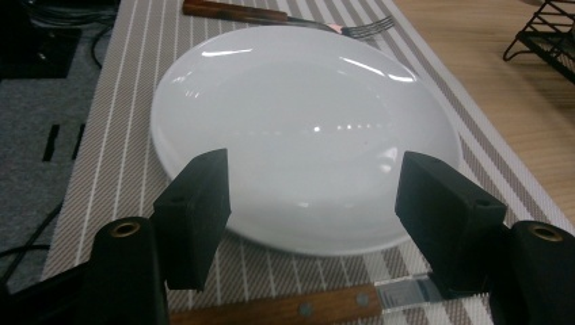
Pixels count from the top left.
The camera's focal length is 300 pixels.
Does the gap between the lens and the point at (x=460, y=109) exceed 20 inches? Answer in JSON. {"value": false}
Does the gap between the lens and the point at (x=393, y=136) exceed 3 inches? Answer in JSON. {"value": true}
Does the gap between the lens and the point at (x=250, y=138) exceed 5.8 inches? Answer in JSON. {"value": true}
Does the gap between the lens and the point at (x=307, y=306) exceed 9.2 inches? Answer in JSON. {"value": false}
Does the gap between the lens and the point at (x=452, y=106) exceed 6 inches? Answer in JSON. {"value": true}
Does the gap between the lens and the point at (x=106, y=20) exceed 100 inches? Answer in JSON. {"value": false}
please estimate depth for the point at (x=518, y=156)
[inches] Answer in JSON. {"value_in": 8.8}
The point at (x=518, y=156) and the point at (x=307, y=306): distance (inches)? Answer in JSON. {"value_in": 8.1}
